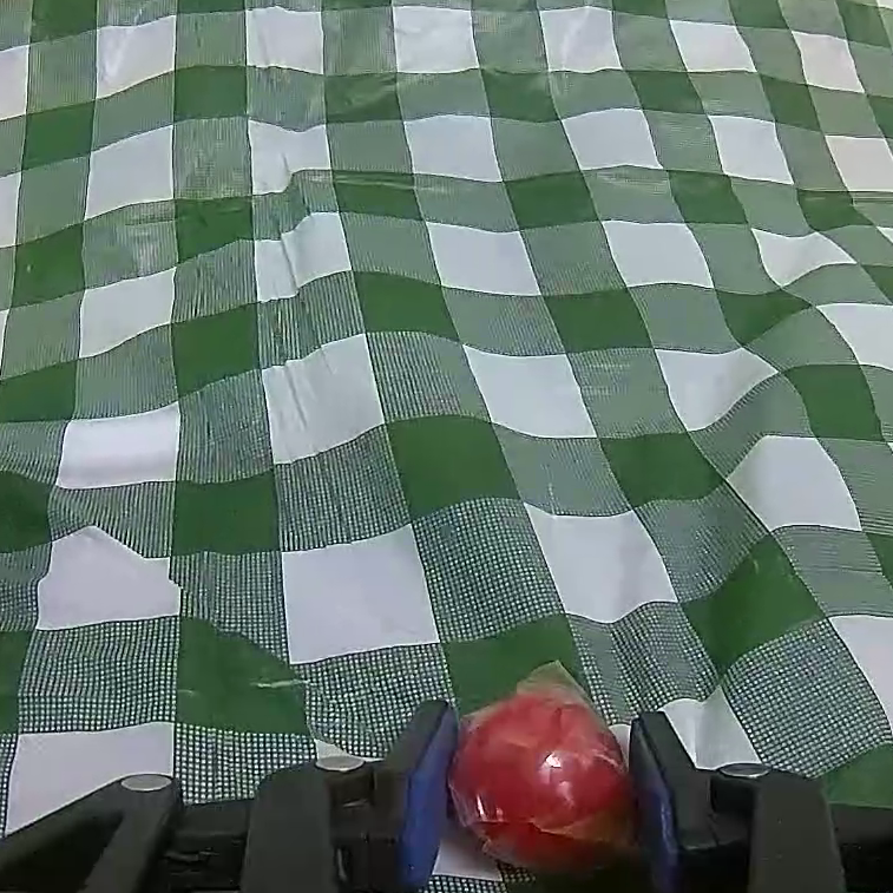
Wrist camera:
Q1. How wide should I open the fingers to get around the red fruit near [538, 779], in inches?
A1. Around 1.0 in across.

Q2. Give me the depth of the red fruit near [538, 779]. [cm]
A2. It's roughly 12.1 cm from the lens.

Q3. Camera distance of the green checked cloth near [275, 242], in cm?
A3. Its depth is about 26.9 cm.

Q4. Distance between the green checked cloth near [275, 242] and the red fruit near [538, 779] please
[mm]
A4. About 214 mm apart.

